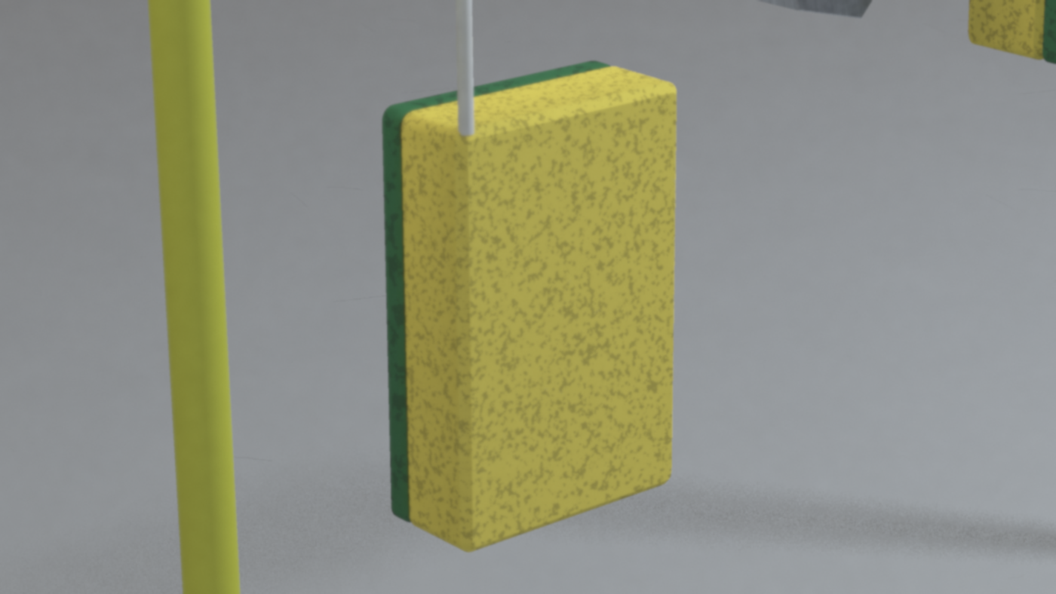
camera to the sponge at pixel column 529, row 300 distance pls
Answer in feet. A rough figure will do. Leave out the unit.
2
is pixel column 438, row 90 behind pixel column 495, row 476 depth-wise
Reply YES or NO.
YES.
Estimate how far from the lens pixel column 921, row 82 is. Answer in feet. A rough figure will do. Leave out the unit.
5
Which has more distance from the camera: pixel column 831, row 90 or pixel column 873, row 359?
pixel column 831, row 90
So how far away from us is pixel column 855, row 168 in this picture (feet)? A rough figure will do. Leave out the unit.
5
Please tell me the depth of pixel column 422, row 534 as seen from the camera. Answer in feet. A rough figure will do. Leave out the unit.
3
